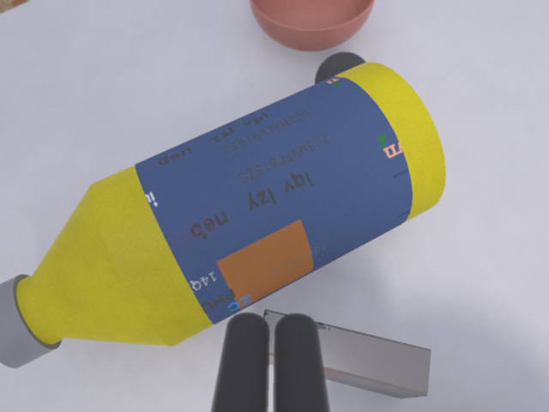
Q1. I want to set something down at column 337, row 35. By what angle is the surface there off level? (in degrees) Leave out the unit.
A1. 83

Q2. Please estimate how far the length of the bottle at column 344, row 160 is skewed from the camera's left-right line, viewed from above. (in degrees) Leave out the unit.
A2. 28

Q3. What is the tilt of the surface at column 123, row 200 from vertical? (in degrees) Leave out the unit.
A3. 79

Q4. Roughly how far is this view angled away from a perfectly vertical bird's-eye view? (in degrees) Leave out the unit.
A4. 26

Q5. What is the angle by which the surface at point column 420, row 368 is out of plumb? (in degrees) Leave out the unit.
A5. 90

